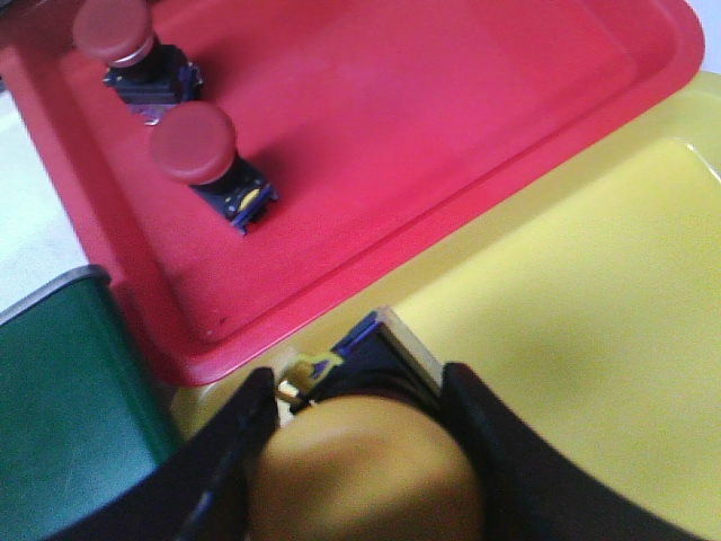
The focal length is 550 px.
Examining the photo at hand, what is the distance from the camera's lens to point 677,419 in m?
0.263

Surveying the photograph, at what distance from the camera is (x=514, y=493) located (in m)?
0.070

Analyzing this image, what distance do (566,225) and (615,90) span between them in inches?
3.29

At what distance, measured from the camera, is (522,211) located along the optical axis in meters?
0.291

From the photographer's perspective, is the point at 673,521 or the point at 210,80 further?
the point at 210,80

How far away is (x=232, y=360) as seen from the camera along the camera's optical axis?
26.2 centimetres

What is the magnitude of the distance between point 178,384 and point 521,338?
16.8 cm

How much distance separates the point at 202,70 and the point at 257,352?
184mm

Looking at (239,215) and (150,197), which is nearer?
(239,215)

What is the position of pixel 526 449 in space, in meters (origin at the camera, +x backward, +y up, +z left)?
(-0.081, -0.028, -0.024)

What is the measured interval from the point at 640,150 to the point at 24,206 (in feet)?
1.150

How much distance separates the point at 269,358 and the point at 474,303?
0.354 feet

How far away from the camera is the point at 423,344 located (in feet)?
0.907

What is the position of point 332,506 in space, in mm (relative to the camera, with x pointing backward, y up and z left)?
(-83, -37, 4)

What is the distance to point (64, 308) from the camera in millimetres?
236

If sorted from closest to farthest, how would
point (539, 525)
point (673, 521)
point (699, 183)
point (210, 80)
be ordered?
point (539, 525)
point (673, 521)
point (699, 183)
point (210, 80)

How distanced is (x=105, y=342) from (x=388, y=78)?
0.209 meters

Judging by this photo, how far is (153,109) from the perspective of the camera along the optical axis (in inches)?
12.24

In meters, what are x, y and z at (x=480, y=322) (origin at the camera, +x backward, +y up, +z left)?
(-0.284, -0.033, -0.063)

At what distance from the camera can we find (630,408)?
0.267m

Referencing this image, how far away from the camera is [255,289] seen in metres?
0.303

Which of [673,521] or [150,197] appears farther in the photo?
[150,197]

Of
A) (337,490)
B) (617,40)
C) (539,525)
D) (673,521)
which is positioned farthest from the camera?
(617,40)
